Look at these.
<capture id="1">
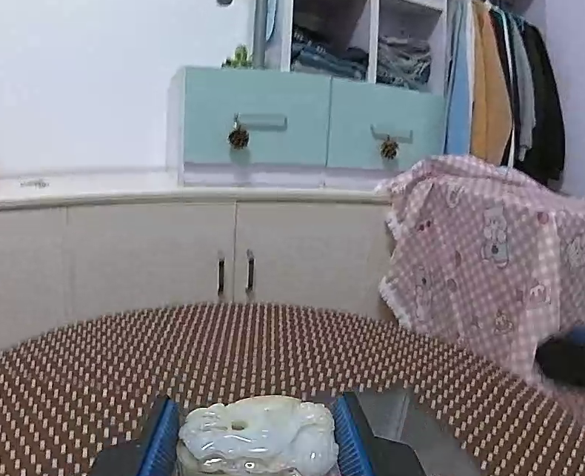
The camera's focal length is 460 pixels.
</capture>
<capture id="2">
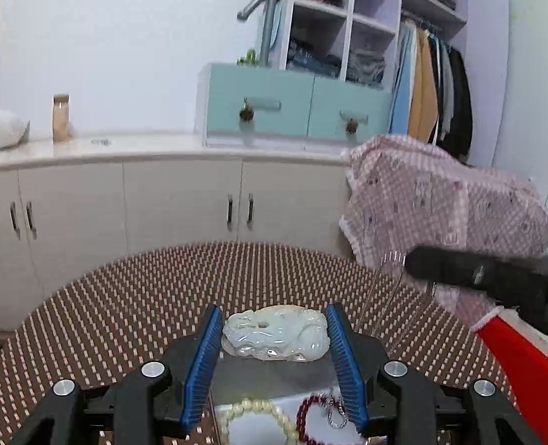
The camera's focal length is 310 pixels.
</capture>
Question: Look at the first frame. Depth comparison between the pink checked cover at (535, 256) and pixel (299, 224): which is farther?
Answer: Pixel (299, 224).

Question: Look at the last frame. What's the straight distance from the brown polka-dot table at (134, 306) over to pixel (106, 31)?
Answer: Approx. 126 cm.

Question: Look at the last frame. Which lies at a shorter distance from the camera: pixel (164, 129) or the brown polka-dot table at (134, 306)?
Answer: The brown polka-dot table at (134, 306).

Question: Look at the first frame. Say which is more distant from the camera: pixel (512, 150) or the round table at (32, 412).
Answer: Pixel (512, 150).

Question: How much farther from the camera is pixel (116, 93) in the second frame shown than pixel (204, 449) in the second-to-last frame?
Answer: 101 cm.

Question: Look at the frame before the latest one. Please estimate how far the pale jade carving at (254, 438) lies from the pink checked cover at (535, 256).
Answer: Approx. 84 cm.

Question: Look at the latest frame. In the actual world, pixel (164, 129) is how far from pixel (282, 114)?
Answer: Approx. 55 cm.

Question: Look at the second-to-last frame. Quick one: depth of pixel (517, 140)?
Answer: Approx. 128 cm.

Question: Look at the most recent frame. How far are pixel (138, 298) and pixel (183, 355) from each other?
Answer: Approx. 29 cm.

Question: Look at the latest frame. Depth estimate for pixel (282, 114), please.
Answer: Approx. 103 cm.

